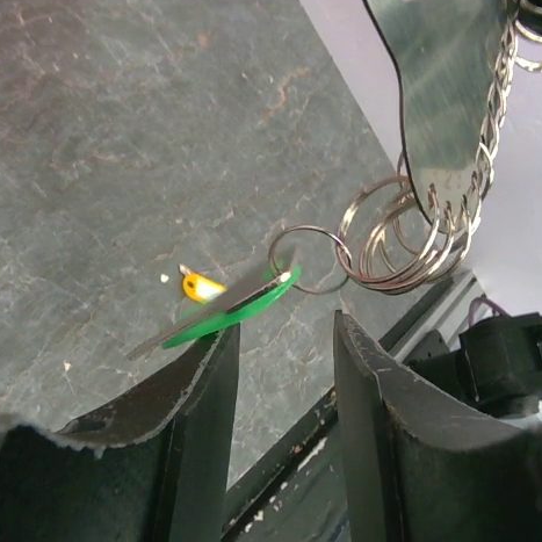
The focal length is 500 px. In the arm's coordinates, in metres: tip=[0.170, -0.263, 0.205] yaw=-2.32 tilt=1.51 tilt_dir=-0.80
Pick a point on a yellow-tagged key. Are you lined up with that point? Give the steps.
Yellow-tagged key: pixel (200, 287)
Where the gripper would land if lowered vertically: (286, 327)
Offset right in the image ~ 0.079 m (as if seen from straight overhead; perspective puts the point's pixel left of the landing spot)
Offset up in the image ~ 0.135 m
Image right, in the arm's axes = (cos(yaw), sin(yaw)) = (cos(-2.32), sin(-2.32)) = (-0.681, -0.732)
Image up, in the arm's axes = (-sin(yaw), cos(yaw)) = (0.732, -0.681)
Move = offset right * image right + offset up * image up = 0.079 * (-0.681, -0.732) + 0.135 * (0.732, -0.681) = (0.045, -0.150) m
Target = tip + move = (0.170, -0.263) + (0.045, -0.150) = (0.215, -0.413) m
Length of the move = sqrt(0.045**2 + (-0.150)**2) = 0.157 m
Lined up (within 0.02 m)? 0.157 >= 0.02, so no
